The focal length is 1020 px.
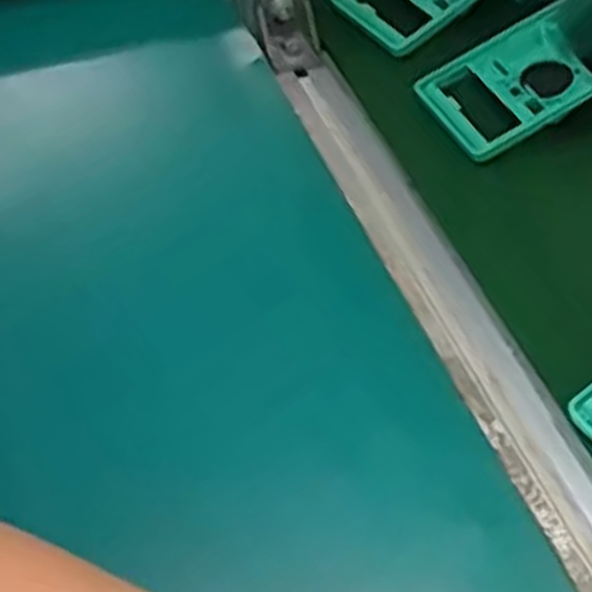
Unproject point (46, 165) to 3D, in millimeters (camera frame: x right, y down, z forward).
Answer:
(-193, -102, 821)

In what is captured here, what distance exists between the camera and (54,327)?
3.126 ft

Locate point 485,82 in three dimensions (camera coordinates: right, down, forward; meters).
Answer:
(0.129, -0.145, 0.683)

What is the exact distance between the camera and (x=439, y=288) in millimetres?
581

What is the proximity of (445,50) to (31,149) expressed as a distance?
0.32m

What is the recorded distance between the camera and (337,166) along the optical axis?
2.099 feet

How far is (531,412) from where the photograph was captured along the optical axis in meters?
0.51

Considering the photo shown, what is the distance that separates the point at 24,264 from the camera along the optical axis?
2.928 ft

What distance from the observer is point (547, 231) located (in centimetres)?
72.3

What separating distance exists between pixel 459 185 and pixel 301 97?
0.401 feet

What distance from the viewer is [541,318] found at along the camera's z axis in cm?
76.7

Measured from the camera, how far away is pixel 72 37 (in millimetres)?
780

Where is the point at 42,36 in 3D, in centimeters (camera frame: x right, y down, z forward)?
(-18.5, -19.2, 77.7)

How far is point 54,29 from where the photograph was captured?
78.4 cm

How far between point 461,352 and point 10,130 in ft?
1.34
